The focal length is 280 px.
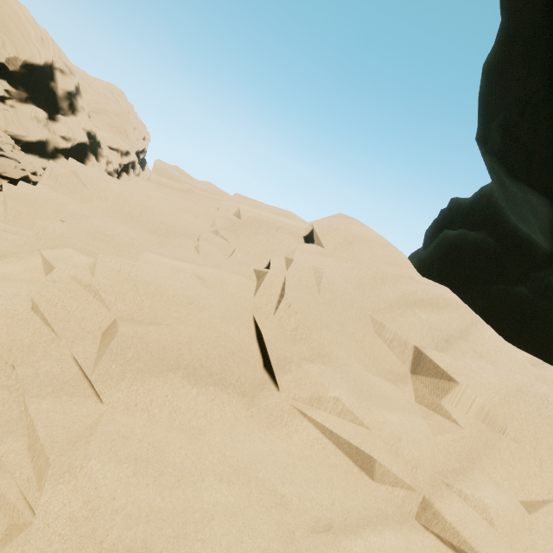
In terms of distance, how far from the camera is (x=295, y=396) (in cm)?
222

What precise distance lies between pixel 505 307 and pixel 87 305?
12.1 metres

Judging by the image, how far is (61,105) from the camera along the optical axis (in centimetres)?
2723

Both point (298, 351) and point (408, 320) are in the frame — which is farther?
point (408, 320)

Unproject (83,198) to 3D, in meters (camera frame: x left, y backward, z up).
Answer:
(3.56, -5.09, 1.44)

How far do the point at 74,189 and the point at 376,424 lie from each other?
241 inches

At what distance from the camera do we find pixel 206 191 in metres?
6.76

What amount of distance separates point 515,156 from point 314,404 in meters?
9.77

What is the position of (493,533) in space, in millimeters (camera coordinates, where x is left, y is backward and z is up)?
(-1596, -2031, -1888)

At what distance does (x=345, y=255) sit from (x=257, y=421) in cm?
266

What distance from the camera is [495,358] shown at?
3.50m

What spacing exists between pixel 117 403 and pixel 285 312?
163cm

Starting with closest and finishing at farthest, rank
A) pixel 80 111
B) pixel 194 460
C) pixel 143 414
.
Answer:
pixel 194 460 → pixel 143 414 → pixel 80 111

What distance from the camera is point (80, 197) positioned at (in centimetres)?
510

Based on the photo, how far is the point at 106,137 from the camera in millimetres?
37750

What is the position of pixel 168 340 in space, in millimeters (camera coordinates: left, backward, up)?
(839, -2139, -498)

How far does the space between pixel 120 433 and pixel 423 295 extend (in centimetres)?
366

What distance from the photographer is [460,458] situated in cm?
246

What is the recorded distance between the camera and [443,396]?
2.89m

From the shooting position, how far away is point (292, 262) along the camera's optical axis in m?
3.46

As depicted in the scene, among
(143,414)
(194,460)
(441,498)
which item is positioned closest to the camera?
(194,460)

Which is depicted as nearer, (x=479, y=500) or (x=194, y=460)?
(x=194, y=460)

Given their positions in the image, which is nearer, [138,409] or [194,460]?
[194,460]
